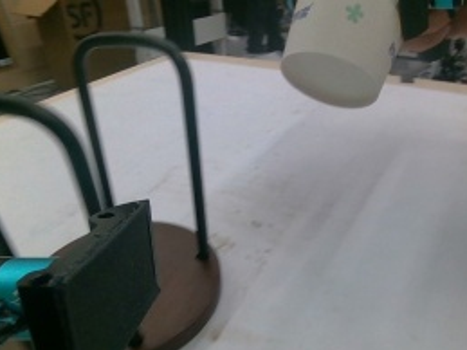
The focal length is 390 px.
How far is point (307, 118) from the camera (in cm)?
45.3
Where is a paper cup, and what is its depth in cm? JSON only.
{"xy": [345, 40], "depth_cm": 17.7}
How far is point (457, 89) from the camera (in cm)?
57.0
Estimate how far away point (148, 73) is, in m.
0.597
